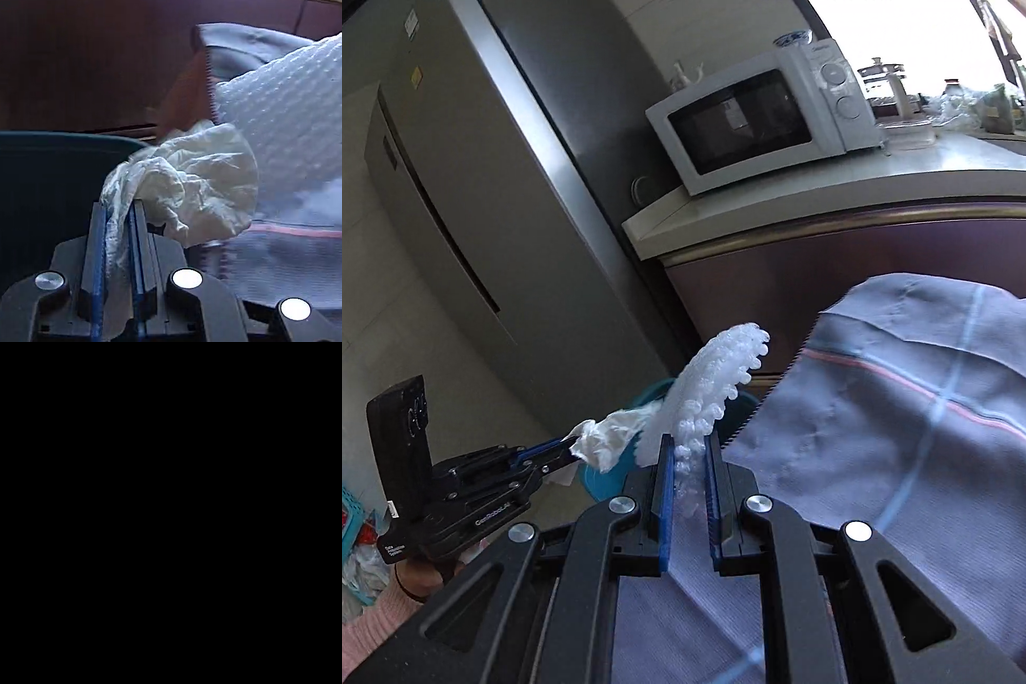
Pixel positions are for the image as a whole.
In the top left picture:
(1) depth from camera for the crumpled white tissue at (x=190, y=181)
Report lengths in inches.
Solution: 5.0 in
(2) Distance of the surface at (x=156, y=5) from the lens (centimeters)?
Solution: 51.8 cm
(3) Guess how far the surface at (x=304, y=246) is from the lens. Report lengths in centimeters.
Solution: 18.9 cm
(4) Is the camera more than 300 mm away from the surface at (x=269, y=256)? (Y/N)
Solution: N
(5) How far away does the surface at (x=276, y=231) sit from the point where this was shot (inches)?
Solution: 7.5 in
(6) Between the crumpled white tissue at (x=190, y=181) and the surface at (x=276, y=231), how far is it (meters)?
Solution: 0.088 m
